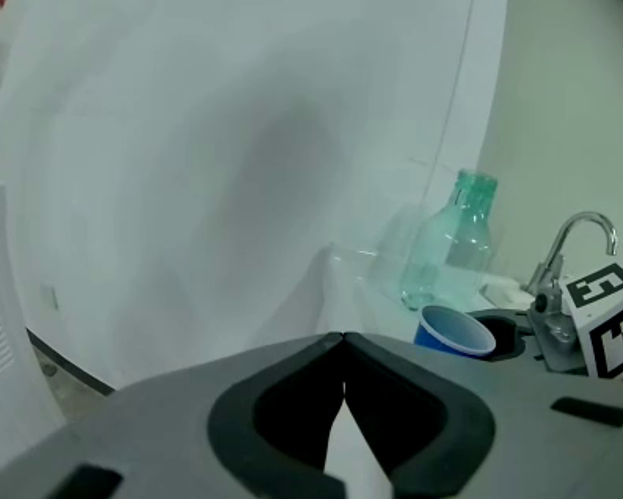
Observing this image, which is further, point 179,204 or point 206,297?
point 206,297

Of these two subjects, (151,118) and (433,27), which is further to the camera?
(151,118)

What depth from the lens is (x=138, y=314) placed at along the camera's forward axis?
22.04 inches

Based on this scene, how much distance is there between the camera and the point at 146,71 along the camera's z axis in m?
0.377

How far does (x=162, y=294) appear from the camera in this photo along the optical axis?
1.748 ft

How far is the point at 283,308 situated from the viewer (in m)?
0.520

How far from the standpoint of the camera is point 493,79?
0.334m

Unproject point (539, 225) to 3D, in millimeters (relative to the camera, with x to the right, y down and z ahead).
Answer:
(744, -58, 572)

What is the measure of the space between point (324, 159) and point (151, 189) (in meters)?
0.372

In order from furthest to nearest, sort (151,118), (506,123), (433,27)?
(506,123)
(151,118)
(433,27)

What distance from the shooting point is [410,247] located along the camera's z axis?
46.0 cm

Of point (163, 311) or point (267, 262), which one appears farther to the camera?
point (163, 311)

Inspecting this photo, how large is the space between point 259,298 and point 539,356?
0.480m

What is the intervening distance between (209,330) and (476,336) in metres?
0.551

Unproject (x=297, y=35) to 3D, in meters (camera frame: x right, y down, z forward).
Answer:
(-0.039, -0.402, 0.344)

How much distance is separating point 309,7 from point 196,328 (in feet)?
2.459

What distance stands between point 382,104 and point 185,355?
2.466ft

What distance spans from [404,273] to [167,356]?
25.54 inches

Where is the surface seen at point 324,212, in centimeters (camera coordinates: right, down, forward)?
(2.4, -7.1, 44.9)

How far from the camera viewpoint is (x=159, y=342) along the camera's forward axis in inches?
22.98

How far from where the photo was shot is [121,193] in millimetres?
464

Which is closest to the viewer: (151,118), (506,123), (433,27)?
(433,27)

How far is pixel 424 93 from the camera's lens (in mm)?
362
